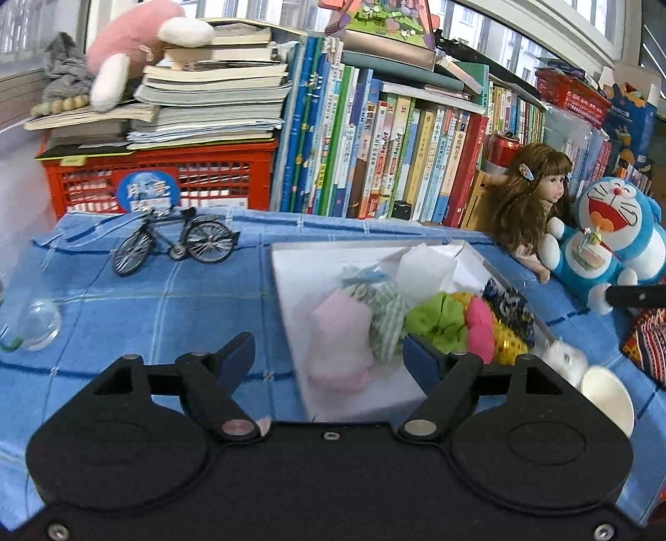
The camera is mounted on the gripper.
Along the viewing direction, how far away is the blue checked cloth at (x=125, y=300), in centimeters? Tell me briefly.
It's roughly 29.1cm from the lens.

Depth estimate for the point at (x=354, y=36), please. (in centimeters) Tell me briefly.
The point at (x=354, y=36) sits about 38.2cm away.

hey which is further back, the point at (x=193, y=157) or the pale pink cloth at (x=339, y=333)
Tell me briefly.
The point at (x=193, y=157) is more distant.

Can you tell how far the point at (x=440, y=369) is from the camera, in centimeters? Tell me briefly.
Estimated at 10.3cm.

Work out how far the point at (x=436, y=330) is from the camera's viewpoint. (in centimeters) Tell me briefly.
Estimated at 28.0cm.

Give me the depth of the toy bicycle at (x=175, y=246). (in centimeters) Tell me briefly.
The toy bicycle at (x=175, y=246) sits about 36.6cm away.

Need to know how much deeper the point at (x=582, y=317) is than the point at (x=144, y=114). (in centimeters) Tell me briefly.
9.0cm.

